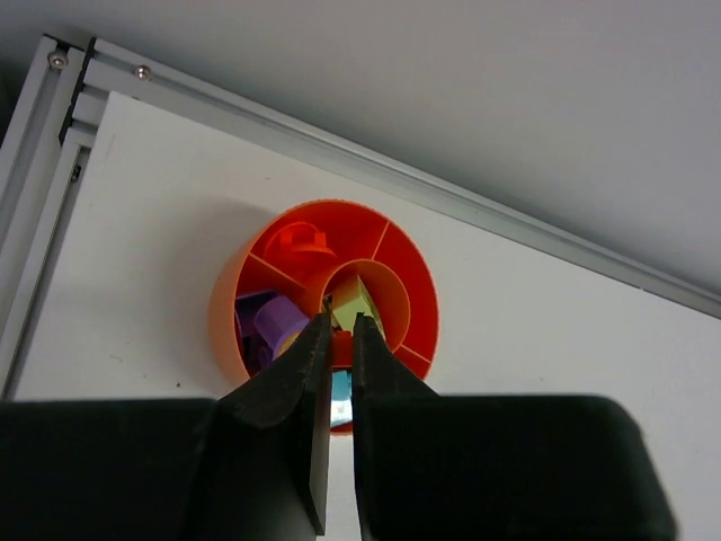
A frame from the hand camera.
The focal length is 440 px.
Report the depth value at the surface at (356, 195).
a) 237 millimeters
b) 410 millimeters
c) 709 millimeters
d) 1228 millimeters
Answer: b
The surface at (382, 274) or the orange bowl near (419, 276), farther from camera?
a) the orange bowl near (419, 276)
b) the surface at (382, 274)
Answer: a
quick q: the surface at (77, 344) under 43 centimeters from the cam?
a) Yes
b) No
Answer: a
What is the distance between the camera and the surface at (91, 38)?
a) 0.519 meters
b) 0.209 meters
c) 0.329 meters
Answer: c
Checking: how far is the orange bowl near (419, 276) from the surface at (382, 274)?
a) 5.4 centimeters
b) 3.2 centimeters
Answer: a
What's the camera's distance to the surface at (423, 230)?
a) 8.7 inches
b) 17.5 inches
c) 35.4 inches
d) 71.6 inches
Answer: b
